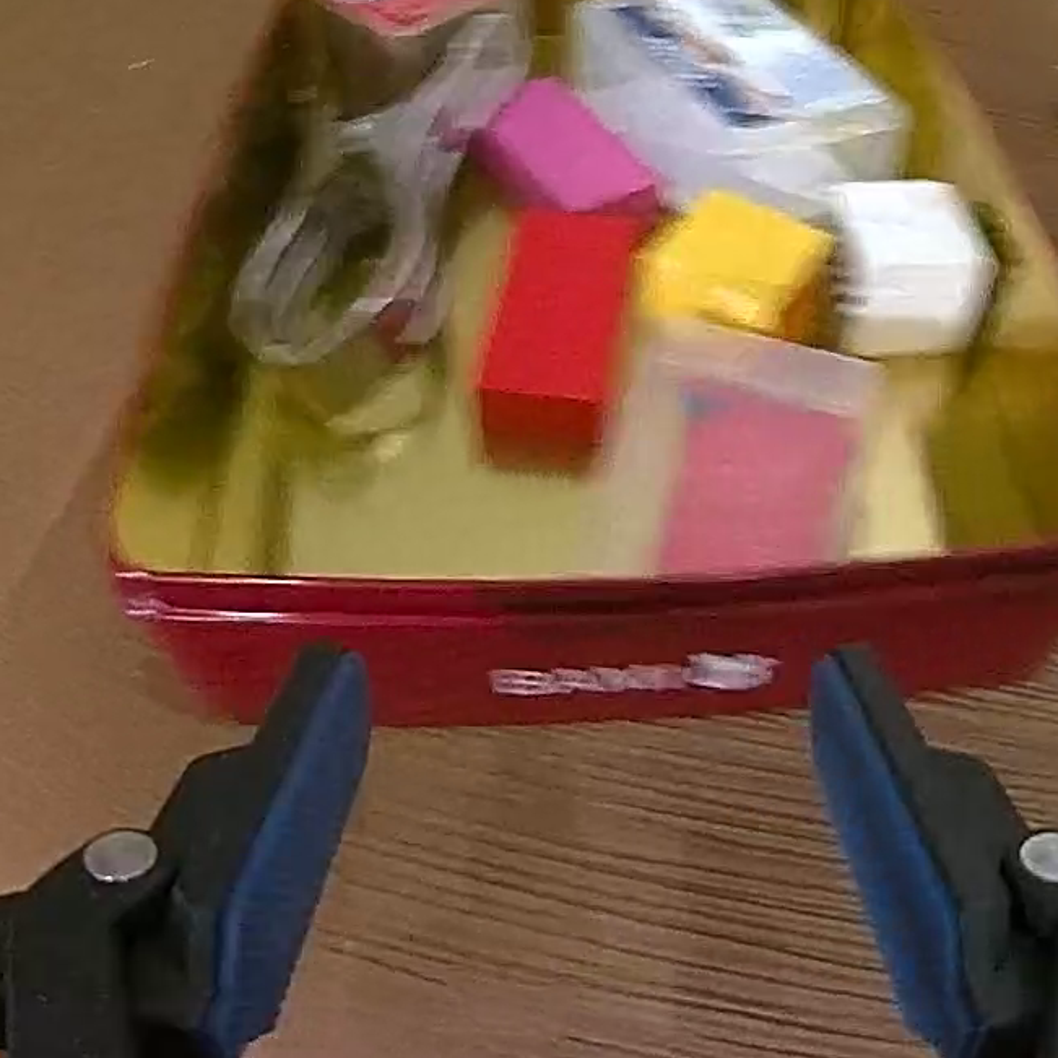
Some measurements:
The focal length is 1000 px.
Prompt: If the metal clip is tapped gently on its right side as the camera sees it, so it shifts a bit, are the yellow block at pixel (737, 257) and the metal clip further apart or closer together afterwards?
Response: Further apart

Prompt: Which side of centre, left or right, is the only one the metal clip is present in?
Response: Left

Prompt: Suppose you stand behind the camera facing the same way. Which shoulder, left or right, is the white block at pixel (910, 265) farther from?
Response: Left

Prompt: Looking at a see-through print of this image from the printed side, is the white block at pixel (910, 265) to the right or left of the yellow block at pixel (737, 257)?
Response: Right

